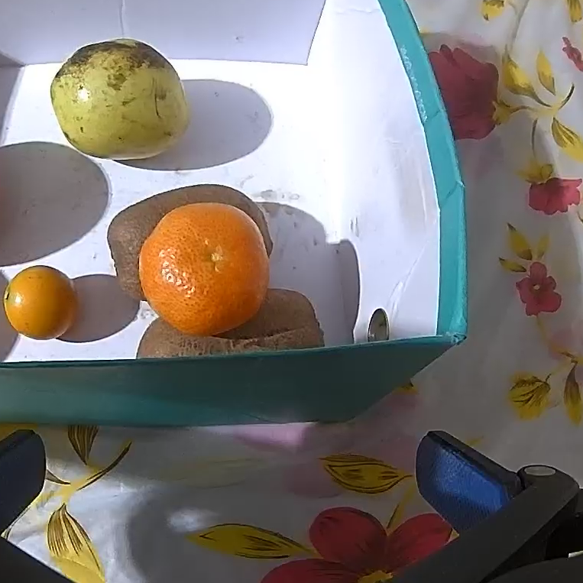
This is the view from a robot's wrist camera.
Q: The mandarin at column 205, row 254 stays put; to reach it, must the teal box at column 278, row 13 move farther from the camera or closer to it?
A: closer
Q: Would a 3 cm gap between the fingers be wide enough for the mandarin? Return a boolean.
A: false
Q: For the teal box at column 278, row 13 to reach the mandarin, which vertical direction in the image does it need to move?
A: down
